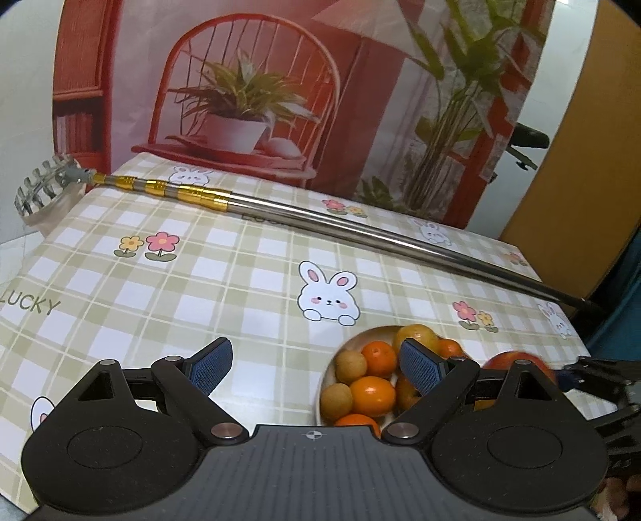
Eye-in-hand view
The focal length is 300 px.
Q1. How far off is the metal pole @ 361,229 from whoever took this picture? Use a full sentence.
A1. The distance from the camera to the metal pole @ 361,229 is 419 mm.

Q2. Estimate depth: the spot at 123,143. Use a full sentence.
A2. The camera depth at the spot at 123,143 is 566 mm.

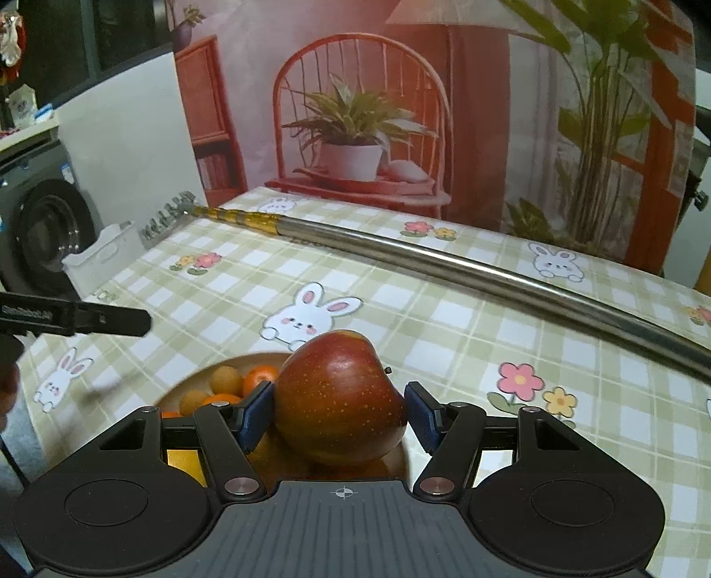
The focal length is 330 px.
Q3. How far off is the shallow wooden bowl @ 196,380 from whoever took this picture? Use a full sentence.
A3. The distance from the camera to the shallow wooden bowl @ 196,380 is 248 mm.

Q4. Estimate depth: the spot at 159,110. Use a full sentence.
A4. The camera depth at the spot at 159,110 is 1035 mm.

